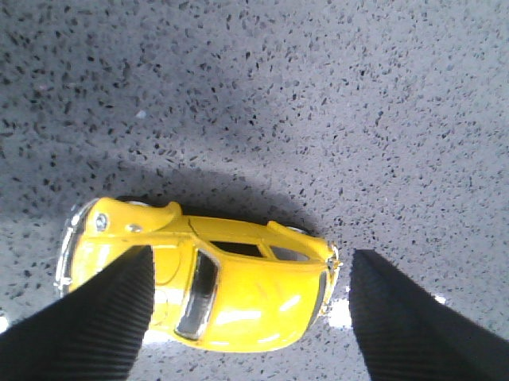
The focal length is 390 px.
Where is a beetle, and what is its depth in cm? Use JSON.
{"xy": [242, 286], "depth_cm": 13.1}
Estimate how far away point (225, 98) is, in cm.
15.1
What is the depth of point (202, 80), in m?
0.14
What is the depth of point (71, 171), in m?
0.13
